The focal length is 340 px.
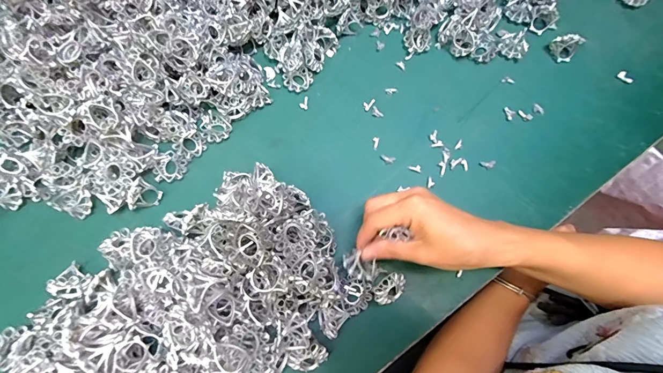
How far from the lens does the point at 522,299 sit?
38.9cm

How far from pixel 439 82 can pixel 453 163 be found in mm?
107

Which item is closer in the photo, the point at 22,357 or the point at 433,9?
the point at 22,357

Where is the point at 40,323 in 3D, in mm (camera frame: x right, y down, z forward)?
(-261, 123, 307)

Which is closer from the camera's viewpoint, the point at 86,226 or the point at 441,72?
the point at 86,226

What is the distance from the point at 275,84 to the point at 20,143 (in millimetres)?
285

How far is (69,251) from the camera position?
0.346 metres

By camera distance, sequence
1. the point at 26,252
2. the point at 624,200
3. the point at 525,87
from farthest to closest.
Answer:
the point at 624,200, the point at 525,87, the point at 26,252

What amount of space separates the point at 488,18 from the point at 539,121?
5.48 inches

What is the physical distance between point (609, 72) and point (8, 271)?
70.1 centimetres

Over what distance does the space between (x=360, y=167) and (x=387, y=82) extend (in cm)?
11.5

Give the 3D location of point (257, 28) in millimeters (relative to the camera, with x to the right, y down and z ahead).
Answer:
(-89, -192, 414)

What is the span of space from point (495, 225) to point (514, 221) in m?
0.090

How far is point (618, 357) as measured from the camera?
0.219m

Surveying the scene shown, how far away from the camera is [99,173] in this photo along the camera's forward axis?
34.1 centimetres

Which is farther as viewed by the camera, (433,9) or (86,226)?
(433,9)

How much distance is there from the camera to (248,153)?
382mm

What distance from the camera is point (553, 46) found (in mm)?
419

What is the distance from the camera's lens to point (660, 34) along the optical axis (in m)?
0.439

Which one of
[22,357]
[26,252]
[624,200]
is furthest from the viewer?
[624,200]

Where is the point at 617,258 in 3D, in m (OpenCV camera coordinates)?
(0.243, 0.061, 0.291)

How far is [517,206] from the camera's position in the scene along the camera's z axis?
1.179 feet

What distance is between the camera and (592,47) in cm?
42.9
